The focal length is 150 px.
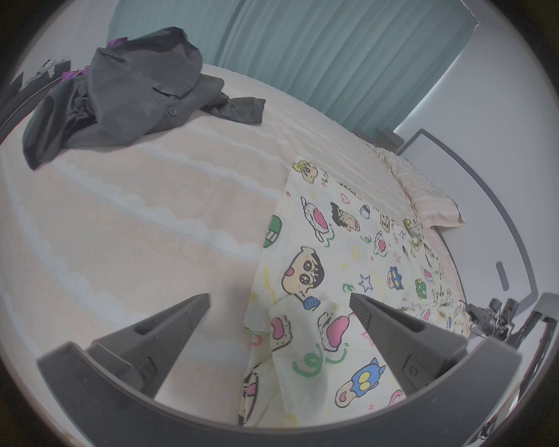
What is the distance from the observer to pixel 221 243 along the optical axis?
11.5cm

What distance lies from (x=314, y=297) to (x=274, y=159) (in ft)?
0.624

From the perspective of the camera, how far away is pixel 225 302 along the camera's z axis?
0.093 metres

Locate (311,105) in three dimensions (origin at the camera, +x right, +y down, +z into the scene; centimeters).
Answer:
(29.8, -106.5, 113.1)

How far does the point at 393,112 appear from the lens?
106.6 centimetres

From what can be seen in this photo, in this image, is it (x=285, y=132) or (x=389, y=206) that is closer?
(x=285, y=132)

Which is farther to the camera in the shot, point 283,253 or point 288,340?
point 283,253

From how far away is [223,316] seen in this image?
8.7cm

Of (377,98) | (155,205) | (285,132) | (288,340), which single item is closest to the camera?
(288,340)

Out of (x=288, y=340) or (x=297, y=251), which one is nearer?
(x=288, y=340)

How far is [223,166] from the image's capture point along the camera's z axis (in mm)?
163

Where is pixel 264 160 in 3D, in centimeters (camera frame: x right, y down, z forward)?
(-2.0, -8.9, 20.3)

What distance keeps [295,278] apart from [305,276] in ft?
0.037

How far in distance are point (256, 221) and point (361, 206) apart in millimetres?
223

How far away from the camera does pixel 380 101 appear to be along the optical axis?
3.315 feet

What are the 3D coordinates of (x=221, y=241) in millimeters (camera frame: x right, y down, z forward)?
(-46, 14, 116)

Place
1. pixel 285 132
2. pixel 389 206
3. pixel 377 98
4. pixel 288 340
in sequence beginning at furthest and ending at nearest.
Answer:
pixel 377 98 > pixel 389 206 > pixel 285 132 > pixel 288 340

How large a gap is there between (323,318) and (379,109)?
1809 mm

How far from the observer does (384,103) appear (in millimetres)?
1019

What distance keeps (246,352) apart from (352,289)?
12.1 cm

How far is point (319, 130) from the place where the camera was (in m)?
0.475

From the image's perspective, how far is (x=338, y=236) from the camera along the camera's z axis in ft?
0.602

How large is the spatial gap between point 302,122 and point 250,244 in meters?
0.488
